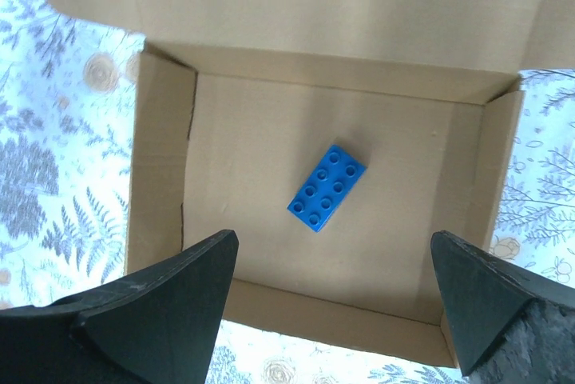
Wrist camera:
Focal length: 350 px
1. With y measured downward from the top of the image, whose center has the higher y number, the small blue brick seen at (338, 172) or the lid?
The small blue brick
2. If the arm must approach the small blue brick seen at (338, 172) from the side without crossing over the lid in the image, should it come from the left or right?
Left
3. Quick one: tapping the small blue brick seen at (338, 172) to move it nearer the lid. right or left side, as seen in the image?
Left
